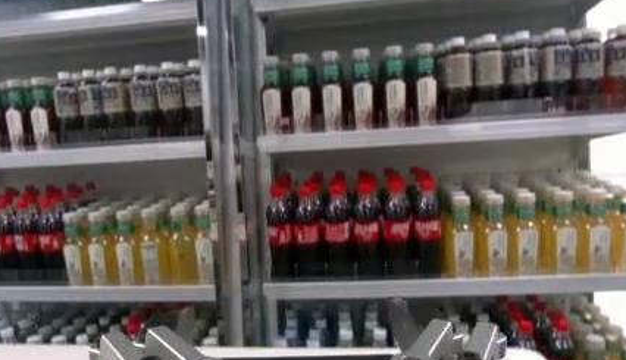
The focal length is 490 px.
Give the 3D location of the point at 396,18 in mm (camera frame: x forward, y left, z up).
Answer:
(1385, -225, 443)

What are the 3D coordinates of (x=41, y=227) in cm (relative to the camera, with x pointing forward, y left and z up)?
(122.4, 71.1, -12.2)

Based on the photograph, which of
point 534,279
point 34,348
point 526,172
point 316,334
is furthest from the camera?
point 526,172

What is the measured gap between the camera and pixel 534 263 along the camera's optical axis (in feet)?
3.719

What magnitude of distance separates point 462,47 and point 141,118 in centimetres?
79.5

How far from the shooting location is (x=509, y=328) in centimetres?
116.9

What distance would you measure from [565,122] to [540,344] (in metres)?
0.513

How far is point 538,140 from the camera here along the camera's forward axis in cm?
144.2

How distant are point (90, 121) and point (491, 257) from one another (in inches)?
41.09

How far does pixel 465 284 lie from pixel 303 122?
1.748 ft

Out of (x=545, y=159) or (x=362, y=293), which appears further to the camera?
(x=545, y=159)

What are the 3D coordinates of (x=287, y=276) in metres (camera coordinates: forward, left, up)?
(1.194, 0.065, -0.240)

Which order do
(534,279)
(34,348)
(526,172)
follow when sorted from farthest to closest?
(526,172) → (534,279) → (34,348)

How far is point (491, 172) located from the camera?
1453 millimetres

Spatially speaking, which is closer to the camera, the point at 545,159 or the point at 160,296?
the point at 160,296

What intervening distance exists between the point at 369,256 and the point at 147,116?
0.657 meters

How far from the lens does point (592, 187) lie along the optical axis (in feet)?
3.874

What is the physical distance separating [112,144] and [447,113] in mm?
835

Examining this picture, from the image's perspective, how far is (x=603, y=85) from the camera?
1.143 meters

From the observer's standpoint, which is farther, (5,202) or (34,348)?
(5,202)

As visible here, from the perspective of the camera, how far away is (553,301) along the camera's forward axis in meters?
1.287

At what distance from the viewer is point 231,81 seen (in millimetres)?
1075

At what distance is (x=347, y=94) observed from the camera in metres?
1.198
